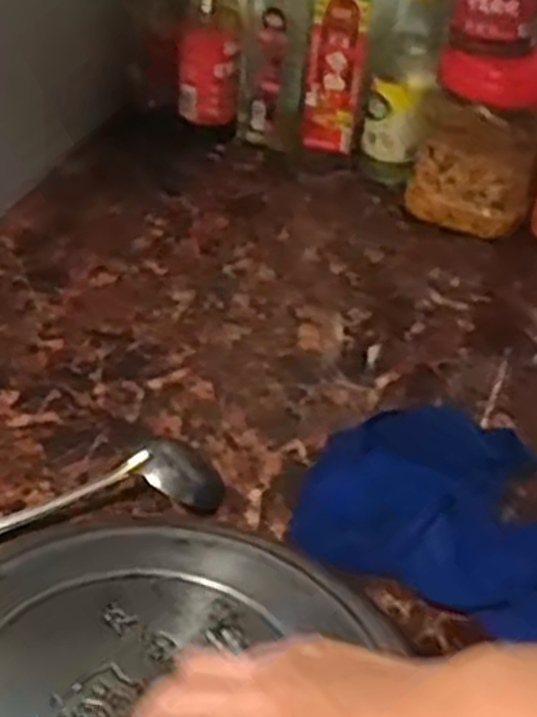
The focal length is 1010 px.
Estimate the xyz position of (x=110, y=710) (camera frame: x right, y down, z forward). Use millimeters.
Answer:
(-70, 156, 432)

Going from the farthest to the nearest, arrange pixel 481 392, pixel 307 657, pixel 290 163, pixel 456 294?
1. pixel 290 163
2. pixel 456 294
3. pixel 481 392
4. pixel 307 657

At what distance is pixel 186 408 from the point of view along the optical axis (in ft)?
2.494

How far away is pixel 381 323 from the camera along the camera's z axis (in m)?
0.865

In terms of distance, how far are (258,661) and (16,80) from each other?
2.522 ft

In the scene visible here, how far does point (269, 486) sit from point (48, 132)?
514mm

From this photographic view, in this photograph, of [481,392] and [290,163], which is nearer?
[481,392]

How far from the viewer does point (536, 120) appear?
921 mm

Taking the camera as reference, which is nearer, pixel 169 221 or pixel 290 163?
pixel 169 221

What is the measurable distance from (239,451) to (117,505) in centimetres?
10.5

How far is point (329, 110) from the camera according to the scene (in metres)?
1.041

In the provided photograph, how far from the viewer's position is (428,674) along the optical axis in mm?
371

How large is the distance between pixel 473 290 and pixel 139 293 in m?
0.294

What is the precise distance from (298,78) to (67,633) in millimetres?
717

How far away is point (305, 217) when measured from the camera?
0.981 m

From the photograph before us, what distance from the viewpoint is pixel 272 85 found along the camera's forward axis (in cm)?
105.6

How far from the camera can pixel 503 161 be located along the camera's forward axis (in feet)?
3.112

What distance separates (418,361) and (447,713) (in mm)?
493

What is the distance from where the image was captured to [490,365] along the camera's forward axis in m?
0.824

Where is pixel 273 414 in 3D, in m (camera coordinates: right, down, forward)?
(0.004, 0.043, 0.767)

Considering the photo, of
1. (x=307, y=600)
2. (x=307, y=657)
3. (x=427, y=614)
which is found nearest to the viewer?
(x=307, y=657)

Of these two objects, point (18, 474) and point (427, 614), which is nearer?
point (427, 614)

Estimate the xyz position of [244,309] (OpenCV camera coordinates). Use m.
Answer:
(-0.021, -0.040, 0.860)
